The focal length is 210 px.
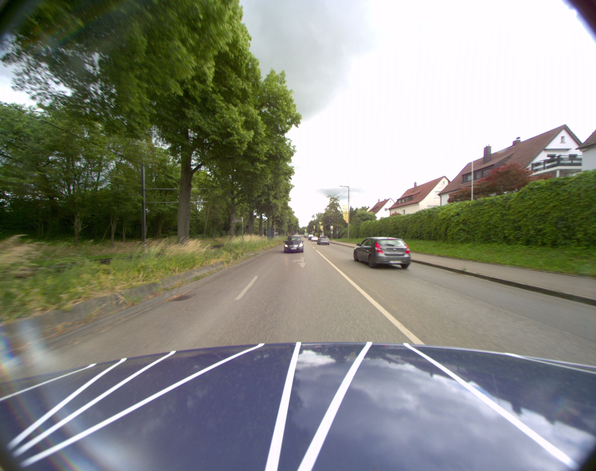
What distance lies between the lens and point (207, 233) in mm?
47359

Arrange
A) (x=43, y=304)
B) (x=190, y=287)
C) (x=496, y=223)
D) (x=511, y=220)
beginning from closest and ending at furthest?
1. (x=43, y=304)
2. (x=190, y=287)
3. (x=511, y=220)
4. (x=496, y=223)

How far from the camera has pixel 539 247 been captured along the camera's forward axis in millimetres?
9831

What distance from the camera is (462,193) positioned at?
1856 cm

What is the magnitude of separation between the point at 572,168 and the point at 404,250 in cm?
2495

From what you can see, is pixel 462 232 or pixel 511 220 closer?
pixel 511 220

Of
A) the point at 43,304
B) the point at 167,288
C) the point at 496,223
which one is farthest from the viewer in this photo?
the point at 496,223

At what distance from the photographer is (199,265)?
8.37m

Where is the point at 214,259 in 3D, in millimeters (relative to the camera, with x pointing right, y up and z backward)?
(-4706, -1199, -11602)

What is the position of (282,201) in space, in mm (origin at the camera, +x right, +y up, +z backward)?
(-2236, 5044, -28817)

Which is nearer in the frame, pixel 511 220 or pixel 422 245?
pixel 511 220

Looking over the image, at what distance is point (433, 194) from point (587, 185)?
112 feet

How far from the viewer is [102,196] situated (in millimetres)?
19133

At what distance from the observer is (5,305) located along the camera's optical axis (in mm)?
3306

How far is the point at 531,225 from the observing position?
10.1 m

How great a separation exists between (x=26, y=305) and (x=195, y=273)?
440cm

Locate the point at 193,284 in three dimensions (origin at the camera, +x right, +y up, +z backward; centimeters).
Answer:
(-357, -156, -710)

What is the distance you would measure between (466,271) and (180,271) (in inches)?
438

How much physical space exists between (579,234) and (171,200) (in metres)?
37.3

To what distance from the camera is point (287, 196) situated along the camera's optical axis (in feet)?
97.4

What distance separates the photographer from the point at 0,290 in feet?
11.2

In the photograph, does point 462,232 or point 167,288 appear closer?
point 167,288

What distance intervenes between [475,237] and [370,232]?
21.5m
